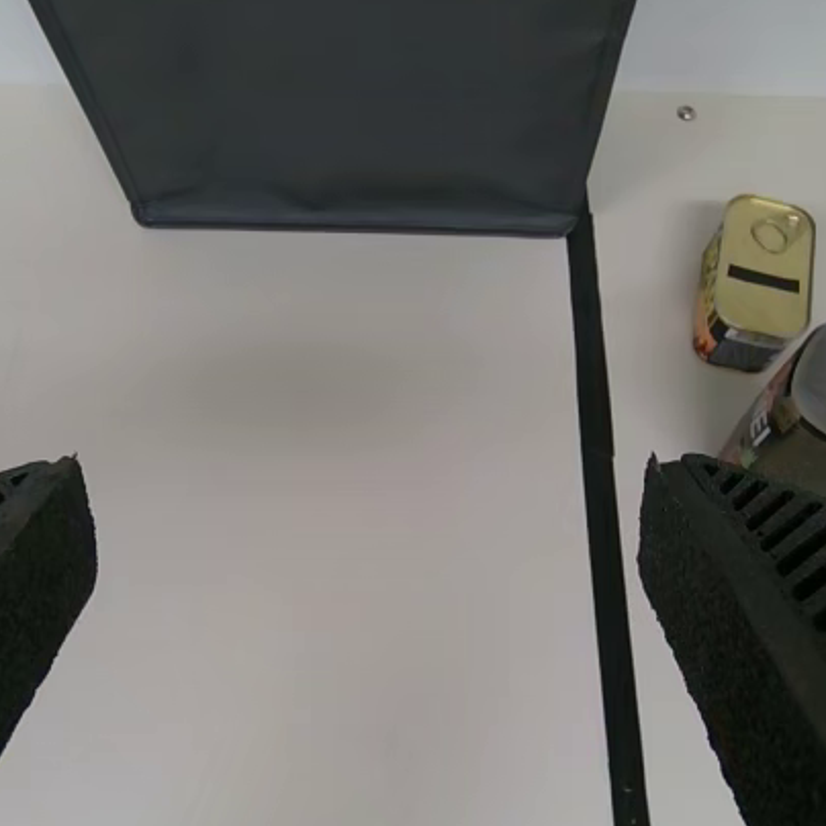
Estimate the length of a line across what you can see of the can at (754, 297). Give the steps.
True size ≈ 11.0 cm
Endpoints: (745, 371), (767, 198)
Size in pixels = √((767 − 745)² + (371 − 198)²) = 174 px
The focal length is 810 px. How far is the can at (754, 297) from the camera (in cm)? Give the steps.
Depth = focal length × true size ÷ size in pixels = 810 × 11.0 ÷ 174 = 51.2 cm
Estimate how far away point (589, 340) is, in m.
0.511
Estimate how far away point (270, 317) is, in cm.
51.5
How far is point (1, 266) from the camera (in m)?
0.529
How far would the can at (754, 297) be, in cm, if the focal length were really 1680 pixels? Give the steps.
Depth = focal length × true size ÷ size in pixels = 1680 × 11.0 ÷ 174 = 106.2 cm
